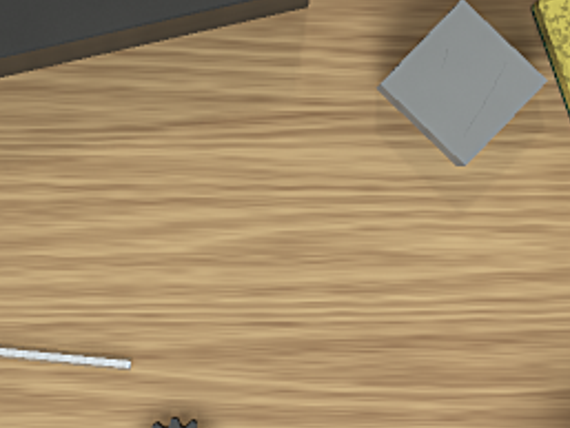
The distance from the camera to the point at 373,27 is 81.4 cm.
The z-distance from the camera to the point at 253,18 is 80.8 cm.
Straight-line distance, the point at 489,69 to the point at 74,85: 15.2 cm.
